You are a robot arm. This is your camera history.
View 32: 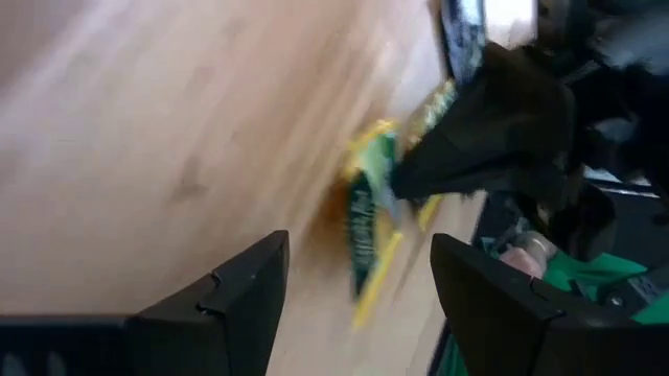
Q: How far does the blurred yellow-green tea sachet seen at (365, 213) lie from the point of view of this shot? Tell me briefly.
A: Looks like 150mm.
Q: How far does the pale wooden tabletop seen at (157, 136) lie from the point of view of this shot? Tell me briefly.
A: Looks like 77mm.
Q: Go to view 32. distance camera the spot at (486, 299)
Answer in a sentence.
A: The spot at (486, 299) sits about 76mm away.
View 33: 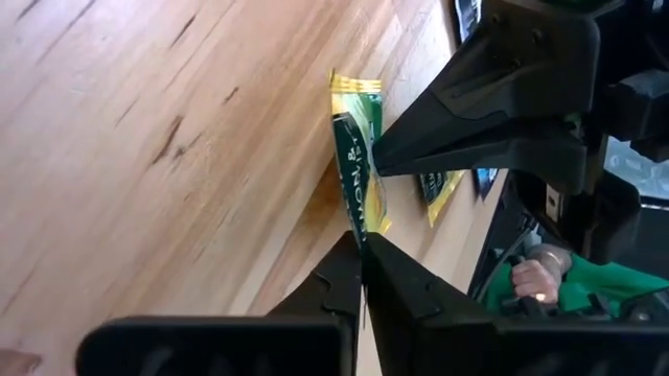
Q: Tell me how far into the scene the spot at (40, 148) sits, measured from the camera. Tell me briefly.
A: About 61mm from the camera.
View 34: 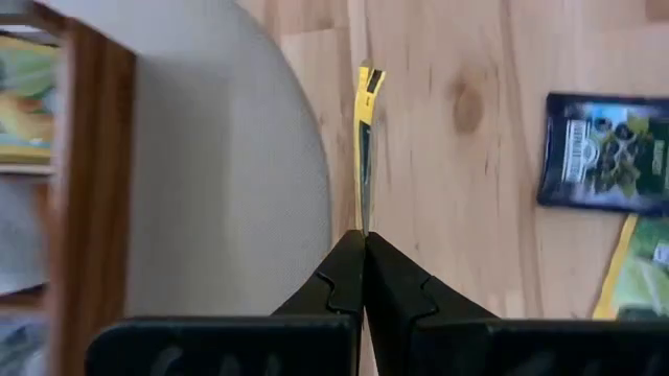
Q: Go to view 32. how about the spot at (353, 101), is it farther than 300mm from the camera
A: no
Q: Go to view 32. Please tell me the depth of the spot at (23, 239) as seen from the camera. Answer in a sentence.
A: The camera is 62mm from the spot at (23, 239).
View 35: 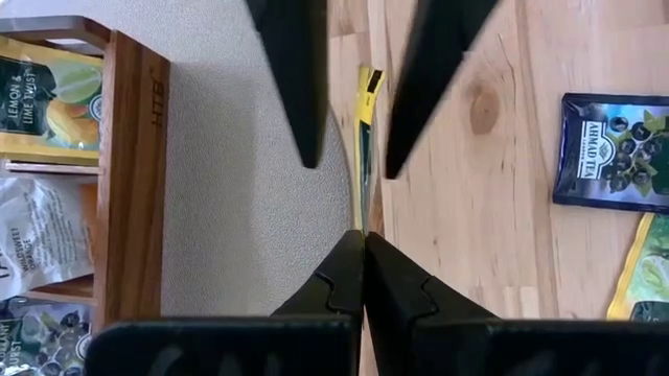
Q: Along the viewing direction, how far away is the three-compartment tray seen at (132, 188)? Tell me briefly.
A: Close to 211mm.
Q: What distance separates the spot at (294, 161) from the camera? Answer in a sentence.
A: It's roughly 224mm from the lens.
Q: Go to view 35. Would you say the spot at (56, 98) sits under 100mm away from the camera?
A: no
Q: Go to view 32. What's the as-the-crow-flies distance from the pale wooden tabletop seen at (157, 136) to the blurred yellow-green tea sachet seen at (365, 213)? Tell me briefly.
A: About 93mm.
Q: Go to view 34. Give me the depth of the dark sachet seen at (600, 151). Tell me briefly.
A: Somewhere near 181mm.
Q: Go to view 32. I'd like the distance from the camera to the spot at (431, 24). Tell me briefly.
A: 175mm.
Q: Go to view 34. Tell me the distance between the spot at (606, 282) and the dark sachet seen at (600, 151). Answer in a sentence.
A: I get 72mm.
